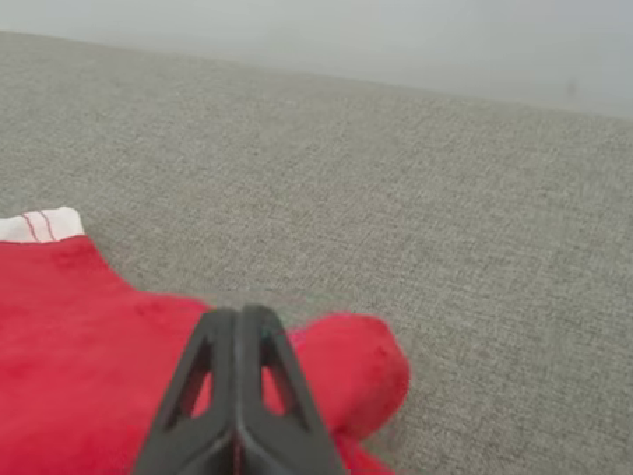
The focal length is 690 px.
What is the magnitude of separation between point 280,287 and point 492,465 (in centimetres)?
7.9

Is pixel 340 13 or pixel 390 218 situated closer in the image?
pixel 390 218

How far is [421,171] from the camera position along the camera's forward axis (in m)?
0.254

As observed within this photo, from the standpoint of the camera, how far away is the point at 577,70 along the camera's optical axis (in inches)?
16.36

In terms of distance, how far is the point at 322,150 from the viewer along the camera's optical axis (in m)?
0.271

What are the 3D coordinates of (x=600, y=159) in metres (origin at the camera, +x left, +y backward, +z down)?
(-0.101, -0.256, -0.028)

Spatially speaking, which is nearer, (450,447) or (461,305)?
(450,447)

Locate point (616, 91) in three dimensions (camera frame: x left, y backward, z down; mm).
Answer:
(-172, -411, -83)

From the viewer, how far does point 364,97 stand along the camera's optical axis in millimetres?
322

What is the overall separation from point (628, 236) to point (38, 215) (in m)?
0.183

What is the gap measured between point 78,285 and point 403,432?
9.6 centimetres

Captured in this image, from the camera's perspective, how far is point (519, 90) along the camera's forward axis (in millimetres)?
440

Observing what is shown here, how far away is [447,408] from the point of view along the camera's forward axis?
6.60 inches

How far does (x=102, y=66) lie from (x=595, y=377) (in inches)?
11.91

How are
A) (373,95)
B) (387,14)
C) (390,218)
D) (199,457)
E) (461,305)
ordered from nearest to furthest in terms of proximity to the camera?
(199,457)
(461,305)
(390,218)
(373,95)
(387,14)

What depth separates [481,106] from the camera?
0.308 metres

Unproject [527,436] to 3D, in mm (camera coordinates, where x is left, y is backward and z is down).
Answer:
(-48, -160, 46)

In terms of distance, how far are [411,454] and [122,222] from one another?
0.130m

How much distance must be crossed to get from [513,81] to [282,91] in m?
0.177

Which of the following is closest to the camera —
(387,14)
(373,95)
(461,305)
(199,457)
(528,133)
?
(199,457)

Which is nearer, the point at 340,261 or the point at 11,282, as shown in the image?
the point at 11,282

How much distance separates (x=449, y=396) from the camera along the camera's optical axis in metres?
0.170

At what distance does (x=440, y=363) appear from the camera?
178mm
